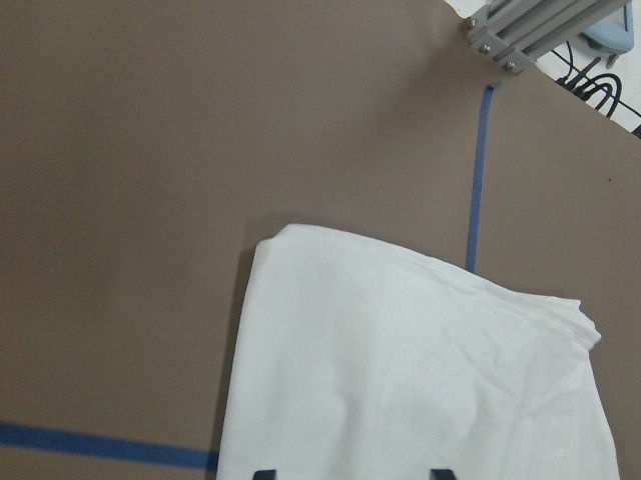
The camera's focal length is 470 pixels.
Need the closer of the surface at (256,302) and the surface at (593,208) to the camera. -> The surface at (256,302)
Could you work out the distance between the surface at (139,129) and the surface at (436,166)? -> 9 in
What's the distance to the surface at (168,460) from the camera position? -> 9 in
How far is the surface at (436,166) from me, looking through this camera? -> 15 in
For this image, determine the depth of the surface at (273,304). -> 11 in
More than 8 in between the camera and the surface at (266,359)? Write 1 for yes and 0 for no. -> 1
